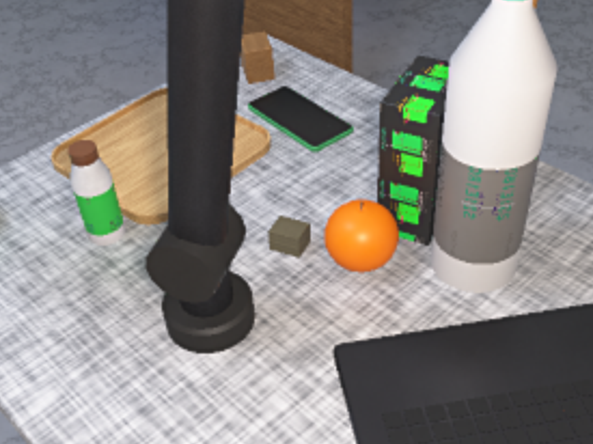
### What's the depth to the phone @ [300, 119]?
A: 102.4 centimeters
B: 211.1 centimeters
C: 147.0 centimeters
A

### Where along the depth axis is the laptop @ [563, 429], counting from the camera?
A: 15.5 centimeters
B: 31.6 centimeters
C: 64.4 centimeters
C

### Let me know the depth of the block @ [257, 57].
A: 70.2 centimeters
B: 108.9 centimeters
B

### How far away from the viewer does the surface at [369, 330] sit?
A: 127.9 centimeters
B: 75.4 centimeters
B

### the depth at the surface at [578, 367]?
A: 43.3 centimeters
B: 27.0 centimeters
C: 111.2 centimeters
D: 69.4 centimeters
D

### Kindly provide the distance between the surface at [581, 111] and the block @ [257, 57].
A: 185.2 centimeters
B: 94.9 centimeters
A

